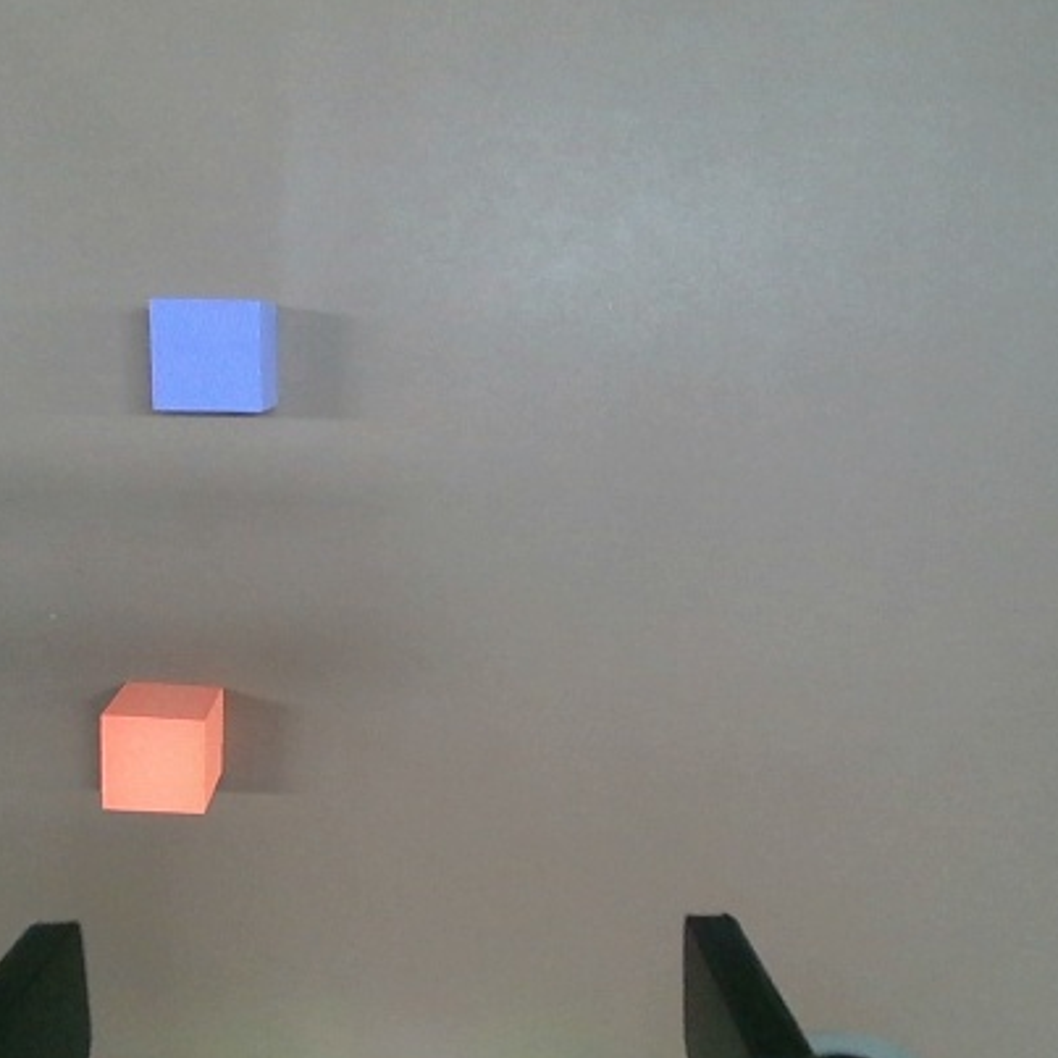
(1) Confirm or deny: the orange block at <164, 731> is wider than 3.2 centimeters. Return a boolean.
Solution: True
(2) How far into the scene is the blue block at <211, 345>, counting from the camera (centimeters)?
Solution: About 55 centimeters
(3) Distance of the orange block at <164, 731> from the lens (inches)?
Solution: About 24 inches
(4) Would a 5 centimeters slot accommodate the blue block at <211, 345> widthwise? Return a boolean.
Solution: False
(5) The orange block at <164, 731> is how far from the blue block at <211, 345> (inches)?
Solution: About 9 inches
